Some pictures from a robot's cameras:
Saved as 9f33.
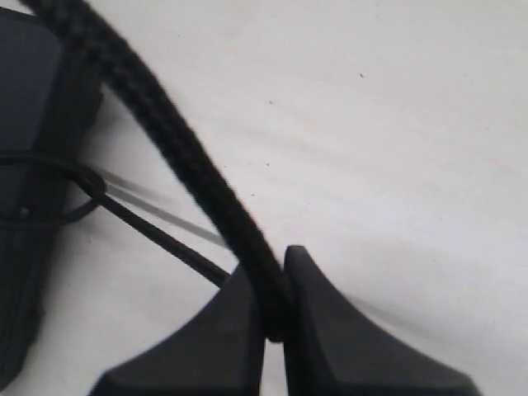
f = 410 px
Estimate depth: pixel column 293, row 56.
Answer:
12.2 inches, roughly.
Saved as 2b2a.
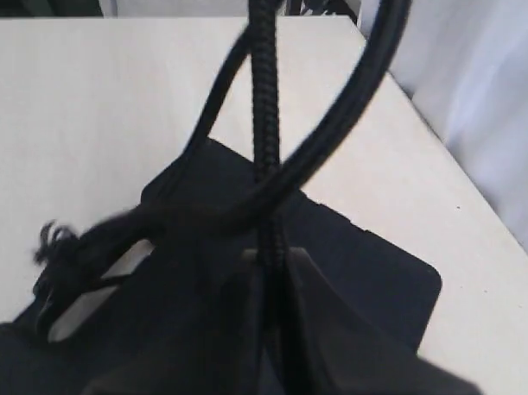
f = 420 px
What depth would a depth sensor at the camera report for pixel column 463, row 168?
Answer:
Estimated at 18.4 inches.
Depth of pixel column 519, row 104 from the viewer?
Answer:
Estimated at 15.3 inches.
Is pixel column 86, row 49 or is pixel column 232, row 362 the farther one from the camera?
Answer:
The more distant is pixel column 86, row 49.
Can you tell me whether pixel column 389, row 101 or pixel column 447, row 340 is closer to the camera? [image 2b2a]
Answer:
Going with pixel column 447, row 340.
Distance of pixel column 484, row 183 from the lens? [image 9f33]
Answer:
It's about 10.1 inches away.
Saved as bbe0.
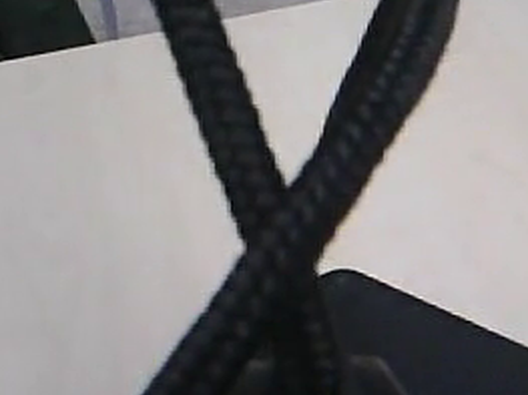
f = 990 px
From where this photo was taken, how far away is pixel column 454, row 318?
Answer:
About 13.5 inches.
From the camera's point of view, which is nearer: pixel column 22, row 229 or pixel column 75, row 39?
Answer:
pixel column 22, row 229
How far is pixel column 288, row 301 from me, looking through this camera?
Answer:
4.2 inches.
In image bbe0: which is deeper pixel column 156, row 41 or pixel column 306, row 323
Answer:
Pixel column 156, row 41.
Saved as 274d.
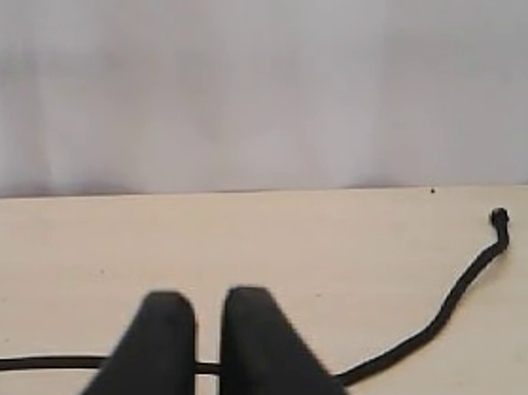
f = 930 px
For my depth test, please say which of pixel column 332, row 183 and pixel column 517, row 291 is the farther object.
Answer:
Farther: pixel column 332, row 183
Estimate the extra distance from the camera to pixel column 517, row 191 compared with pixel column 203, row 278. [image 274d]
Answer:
It's 4.9 inches deeper.
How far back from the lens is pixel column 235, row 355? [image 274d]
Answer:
That's 3.9 inches.
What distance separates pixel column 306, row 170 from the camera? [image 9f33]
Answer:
Estimated at 11.3 inches.
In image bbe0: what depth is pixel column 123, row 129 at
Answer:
21.2 inches or so.
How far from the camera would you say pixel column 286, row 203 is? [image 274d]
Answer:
Pixel column 286, row 203 sits about 28.7 inches away.
